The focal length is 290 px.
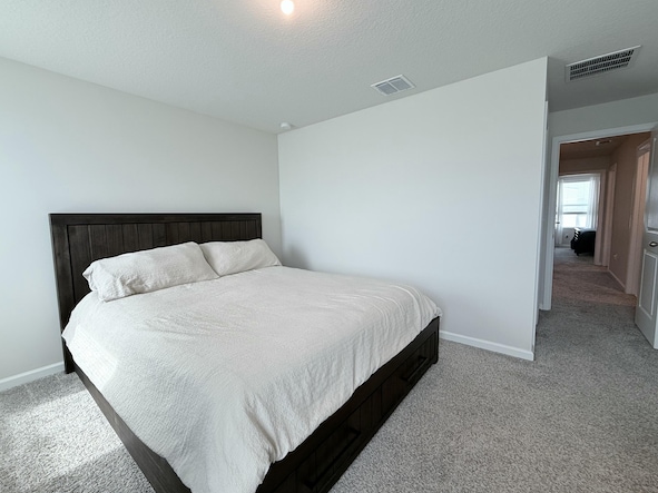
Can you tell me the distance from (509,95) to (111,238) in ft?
11.4

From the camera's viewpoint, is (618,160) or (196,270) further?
(618,160)

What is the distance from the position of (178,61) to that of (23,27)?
82cm

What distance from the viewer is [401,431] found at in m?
1.67

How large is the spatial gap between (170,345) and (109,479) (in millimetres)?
741

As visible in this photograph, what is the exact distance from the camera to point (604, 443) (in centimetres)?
158

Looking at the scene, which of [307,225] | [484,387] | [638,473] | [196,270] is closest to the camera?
[638,473]

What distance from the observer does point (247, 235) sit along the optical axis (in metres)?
3.50

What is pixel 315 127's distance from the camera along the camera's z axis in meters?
3.53

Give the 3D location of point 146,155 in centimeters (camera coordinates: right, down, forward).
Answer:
(-171, -86, 261)

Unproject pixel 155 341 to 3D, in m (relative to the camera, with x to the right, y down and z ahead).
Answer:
(-0.82, 0.44, 1.33)

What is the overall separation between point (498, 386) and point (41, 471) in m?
2.68

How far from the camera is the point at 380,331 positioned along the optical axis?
167cm

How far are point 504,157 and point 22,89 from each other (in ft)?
12.1

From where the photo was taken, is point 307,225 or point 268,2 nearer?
point 268,2

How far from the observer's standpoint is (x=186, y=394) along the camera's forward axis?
106 cm

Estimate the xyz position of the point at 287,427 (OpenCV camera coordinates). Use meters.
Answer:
(-0.16, 0.67, 1.07)

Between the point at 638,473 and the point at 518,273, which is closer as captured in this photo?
the point at 638,473

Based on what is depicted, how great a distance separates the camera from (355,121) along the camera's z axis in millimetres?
3185

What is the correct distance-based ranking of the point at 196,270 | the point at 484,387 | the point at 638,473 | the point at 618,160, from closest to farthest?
the point at 638,473 → the point at 484,387 → the point at 196,270 → the point at 618,160

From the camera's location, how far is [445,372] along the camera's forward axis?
2.27 metres

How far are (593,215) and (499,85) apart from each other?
897 cm

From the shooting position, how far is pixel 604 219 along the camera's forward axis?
6466mm
